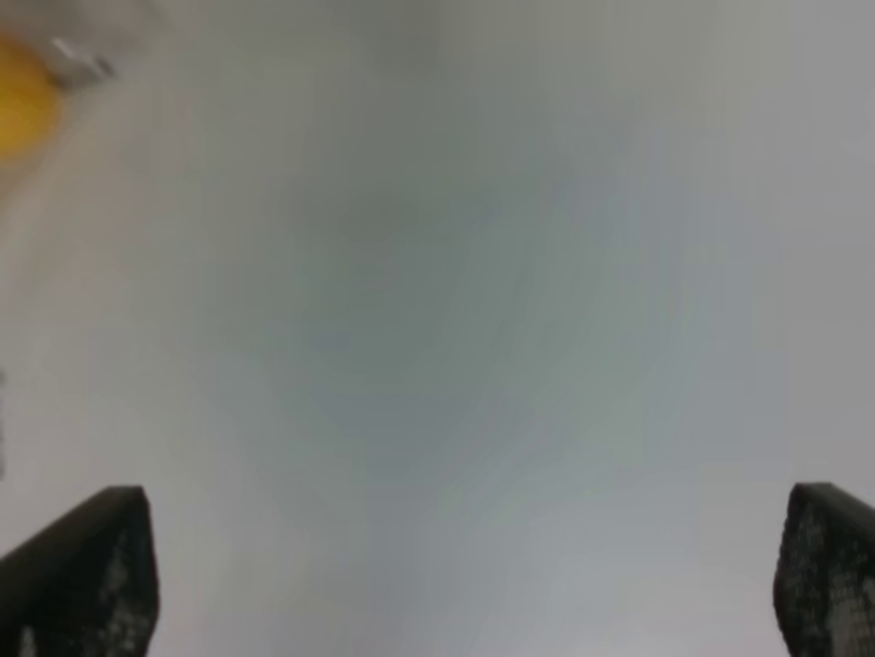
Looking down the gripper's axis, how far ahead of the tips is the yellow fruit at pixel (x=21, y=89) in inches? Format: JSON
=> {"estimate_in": 6.8}
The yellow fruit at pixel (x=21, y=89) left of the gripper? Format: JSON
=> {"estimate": true}
